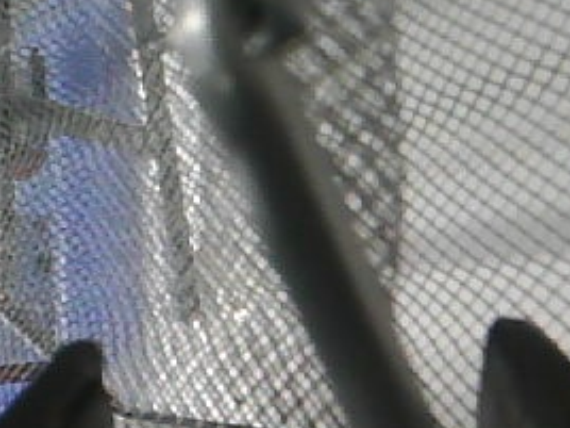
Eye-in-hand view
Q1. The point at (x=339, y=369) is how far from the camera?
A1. 7.8 cm.

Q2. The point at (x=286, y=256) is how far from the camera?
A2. 7.3 cm.

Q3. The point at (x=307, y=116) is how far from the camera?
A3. 7.1 cm.

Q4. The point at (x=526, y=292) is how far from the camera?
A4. 23.1 cm.

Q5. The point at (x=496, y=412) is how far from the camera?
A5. 11.1 cm.

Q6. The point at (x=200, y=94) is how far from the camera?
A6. 6.8 cm.

